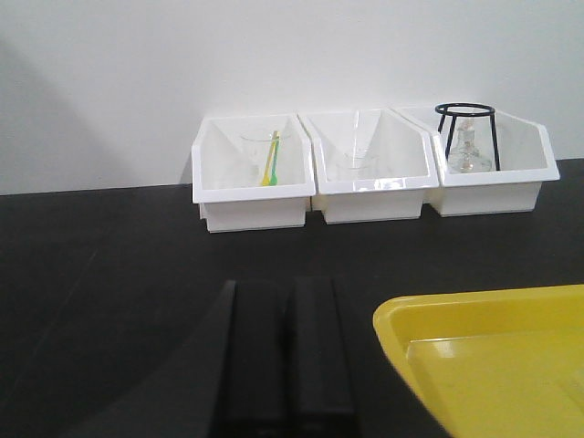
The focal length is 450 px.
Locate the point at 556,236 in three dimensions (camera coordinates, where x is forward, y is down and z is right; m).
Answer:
(0.557, 0.045, 0.335)

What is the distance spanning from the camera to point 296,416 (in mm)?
71

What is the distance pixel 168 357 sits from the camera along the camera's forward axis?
0.385 meters

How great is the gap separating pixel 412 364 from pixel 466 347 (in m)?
0.052

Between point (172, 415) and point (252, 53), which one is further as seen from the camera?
point (252, 53)

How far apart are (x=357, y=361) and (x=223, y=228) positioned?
1.722 feet

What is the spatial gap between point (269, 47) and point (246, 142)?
15.6 cm

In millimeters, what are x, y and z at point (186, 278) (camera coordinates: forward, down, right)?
(499, 87, -105)

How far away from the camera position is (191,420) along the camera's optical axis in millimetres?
63

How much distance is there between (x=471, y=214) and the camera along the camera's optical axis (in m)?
0.623

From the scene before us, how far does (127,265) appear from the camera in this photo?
1.739ft

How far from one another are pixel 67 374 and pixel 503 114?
665 mm

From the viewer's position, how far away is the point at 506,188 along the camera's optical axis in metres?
0.604

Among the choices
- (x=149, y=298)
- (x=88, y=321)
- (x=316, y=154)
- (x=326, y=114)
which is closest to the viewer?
(x=88, y=321)

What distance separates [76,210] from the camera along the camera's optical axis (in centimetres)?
69.4

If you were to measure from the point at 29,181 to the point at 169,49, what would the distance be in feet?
1.068

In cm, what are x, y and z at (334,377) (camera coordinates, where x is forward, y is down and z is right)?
(7.6, 3.0, 0.9)

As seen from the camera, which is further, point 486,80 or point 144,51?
point 486,80

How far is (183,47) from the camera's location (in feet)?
2.327

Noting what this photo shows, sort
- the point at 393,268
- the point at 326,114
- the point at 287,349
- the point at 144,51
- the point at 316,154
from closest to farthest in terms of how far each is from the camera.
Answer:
the point at 287,349, the point at 393,268, the point at 316,154, the point at 144,51, the point at 326,114

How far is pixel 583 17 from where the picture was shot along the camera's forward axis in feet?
2.451

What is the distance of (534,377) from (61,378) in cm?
37.1
